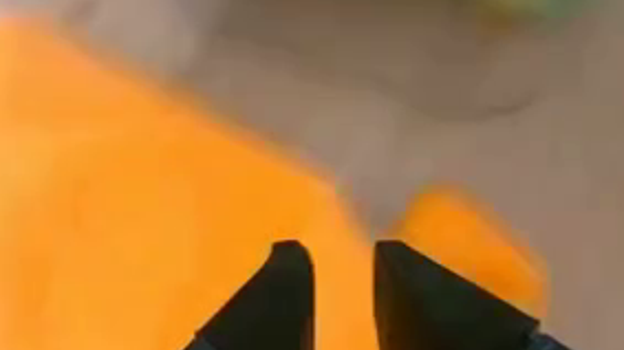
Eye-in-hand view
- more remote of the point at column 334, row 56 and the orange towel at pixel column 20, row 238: the point at column 334, row 56
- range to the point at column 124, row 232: 8 in
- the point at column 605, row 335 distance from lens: 8 in
